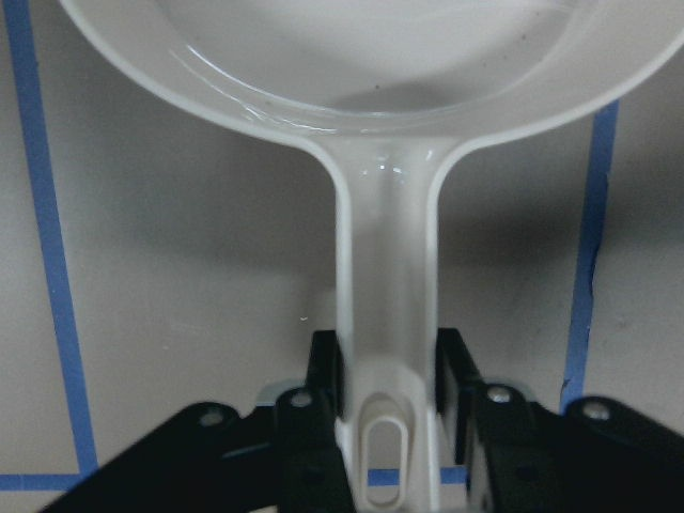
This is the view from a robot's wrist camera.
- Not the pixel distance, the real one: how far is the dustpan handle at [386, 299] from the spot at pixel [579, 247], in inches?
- That's roughly 4.7 in.
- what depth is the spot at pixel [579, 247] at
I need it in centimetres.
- The spot at pixel [579, 247] sits about 22.2 cm away.
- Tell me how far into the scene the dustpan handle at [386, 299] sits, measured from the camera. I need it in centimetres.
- The camera is 15.0 cm from the dustpan handle at [386, 299].
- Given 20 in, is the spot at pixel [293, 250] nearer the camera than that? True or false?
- true
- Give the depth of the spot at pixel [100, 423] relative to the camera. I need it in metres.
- 0.230 m.
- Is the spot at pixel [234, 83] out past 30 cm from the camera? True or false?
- false
